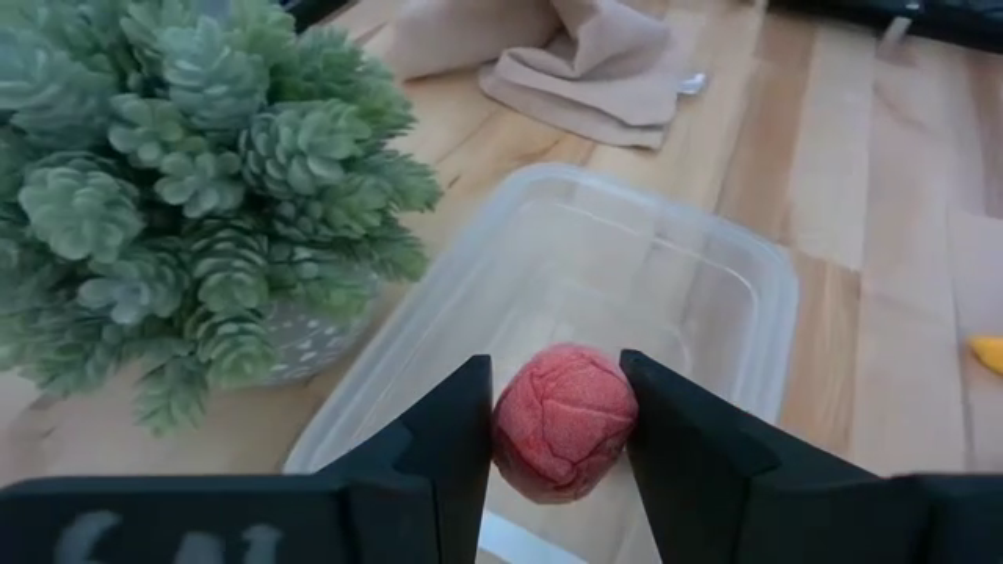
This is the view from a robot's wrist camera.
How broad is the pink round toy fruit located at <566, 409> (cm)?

2.3 cm

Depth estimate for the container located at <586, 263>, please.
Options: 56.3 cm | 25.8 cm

25.8 cm

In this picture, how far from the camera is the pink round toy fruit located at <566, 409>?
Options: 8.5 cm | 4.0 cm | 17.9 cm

8.5 cm

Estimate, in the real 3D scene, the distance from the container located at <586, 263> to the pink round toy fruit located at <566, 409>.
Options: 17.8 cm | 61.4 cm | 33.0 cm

17.8 cm

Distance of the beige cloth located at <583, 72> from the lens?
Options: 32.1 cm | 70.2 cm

32.1 cm

